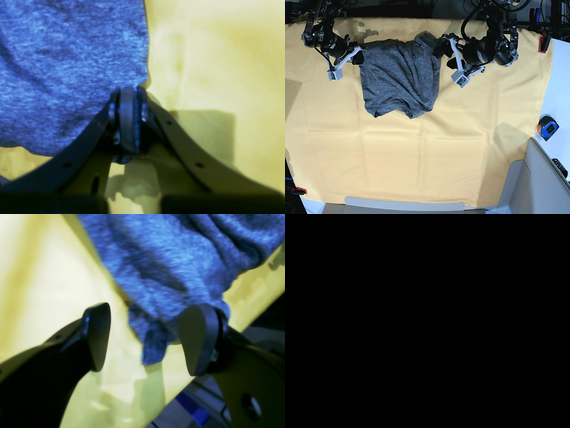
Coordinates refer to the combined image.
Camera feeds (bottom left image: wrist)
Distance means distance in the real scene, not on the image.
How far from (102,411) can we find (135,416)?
3.6 cm

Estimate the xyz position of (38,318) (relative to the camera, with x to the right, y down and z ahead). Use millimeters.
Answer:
(-86, -2, 139)

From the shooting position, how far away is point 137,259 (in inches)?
5.35

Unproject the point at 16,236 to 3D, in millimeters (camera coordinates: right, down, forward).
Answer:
(-97, -65, 129)

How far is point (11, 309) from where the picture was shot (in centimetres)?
13.3

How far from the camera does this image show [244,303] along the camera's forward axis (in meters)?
0.201

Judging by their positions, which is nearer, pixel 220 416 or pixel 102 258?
pixel 102 258

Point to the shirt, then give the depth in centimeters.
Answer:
(173, 258), 12.3 centimeters

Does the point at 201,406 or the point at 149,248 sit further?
the point at 201,406

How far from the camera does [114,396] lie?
6.44 inches

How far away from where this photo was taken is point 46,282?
0.138m

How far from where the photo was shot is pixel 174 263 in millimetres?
123

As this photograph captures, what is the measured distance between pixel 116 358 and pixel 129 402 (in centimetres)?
5.1

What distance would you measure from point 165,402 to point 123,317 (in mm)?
109

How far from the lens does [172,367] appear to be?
179 millimetres

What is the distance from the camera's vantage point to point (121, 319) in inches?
6.21

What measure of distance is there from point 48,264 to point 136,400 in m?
0.153
